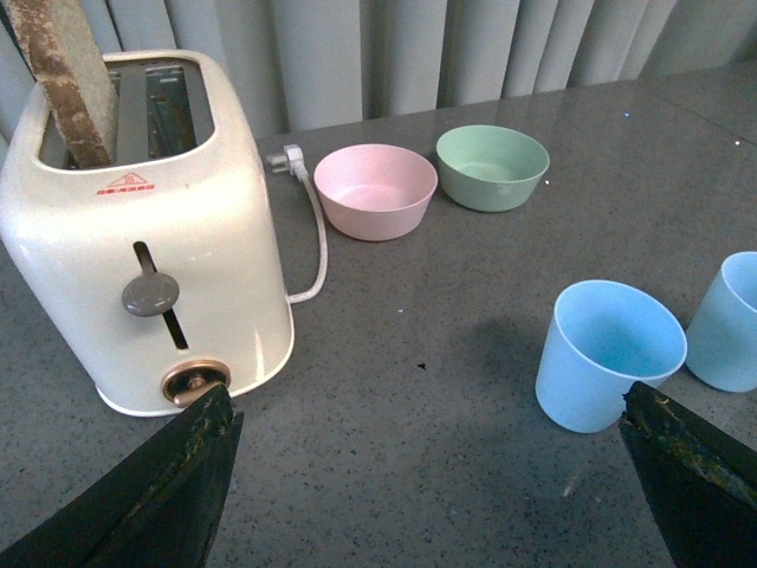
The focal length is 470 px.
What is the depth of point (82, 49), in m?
0.269
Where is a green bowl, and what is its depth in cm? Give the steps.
Location: (492, 166)
Edge pixels: (439, 168), (547, 168)
Apparent span = 547 - 439 = 108 px
Physical span: about 11.2 cm
Depth = focal length * physical span / apparent span = 470 * 11.2 / 108 = 48.7 cm
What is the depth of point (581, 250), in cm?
45.2
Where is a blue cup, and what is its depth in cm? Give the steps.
Location: (613, 337)
Edge pixels: (537, 398), (657, 300)
Apparent span = sqrt((657 - 537)^2 + (398 - 300)^2) = 155 px
Physical span: about 9.8 cm
Depth = focal length * physical span / apparent span = 470 * 9.8 / 155 = 29.7 cm
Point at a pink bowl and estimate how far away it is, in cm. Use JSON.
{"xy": [376, 188], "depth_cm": 50.0}
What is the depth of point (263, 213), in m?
0.251
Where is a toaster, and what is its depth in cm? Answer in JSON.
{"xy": [146, 253], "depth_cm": 21.6}
